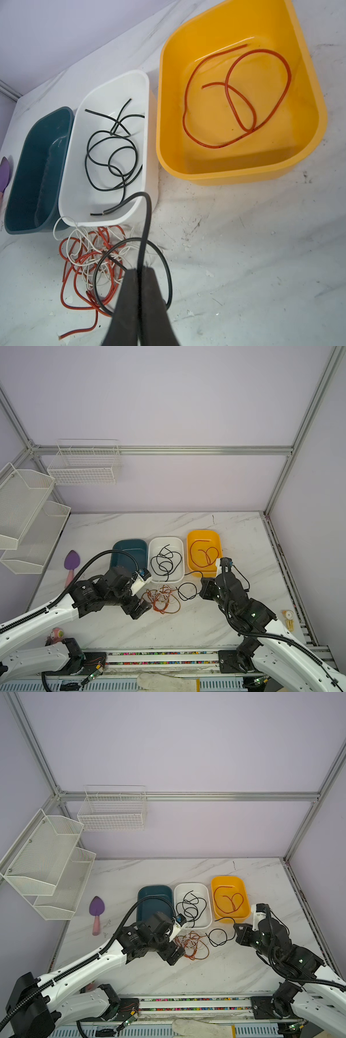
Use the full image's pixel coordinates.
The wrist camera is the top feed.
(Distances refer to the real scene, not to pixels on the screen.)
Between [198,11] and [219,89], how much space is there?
205mm

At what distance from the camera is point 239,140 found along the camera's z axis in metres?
0.278

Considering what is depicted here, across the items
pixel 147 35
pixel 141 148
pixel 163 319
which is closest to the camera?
pixel 163 319

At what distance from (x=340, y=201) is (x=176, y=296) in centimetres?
19.7

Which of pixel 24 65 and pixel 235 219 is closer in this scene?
pixel 235 219

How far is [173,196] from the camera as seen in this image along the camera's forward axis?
29.0 centimetres

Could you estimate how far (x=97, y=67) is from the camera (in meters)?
0.491

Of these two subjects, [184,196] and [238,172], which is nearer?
[238,172]

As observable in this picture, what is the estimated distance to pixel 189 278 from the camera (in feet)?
0.814

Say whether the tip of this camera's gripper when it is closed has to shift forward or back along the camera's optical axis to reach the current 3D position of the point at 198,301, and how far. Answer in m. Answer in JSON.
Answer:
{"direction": "forward", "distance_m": 0.143}

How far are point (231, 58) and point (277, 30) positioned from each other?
2.49 inches

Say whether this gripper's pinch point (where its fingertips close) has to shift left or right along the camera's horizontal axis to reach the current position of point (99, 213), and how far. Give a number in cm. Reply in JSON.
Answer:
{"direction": "left", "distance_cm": 11.2}

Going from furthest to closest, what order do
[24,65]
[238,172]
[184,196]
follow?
[24,65] > [184,196] > [238,172]

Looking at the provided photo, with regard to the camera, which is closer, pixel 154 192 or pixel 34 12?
pixel 154 192

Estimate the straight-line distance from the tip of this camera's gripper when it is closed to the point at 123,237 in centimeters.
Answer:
21.5

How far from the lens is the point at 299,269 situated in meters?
0.217

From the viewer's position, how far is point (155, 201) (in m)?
0.277

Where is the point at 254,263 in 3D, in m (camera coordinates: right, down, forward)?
(0.084, 0.090, 0.231)

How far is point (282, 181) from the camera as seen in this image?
247 millimetres

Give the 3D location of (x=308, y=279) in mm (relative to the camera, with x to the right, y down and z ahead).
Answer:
(124, 94, 213)

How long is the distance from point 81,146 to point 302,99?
329 millimetres

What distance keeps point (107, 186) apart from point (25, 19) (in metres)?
0.524

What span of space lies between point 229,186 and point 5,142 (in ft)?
2.449

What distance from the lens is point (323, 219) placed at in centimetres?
22.4

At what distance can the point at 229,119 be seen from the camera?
293mm

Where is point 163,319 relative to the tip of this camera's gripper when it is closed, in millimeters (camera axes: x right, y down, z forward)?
(15, -3, -29)

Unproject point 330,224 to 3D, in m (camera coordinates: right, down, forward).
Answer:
(0.148, 0.047, 0.221)
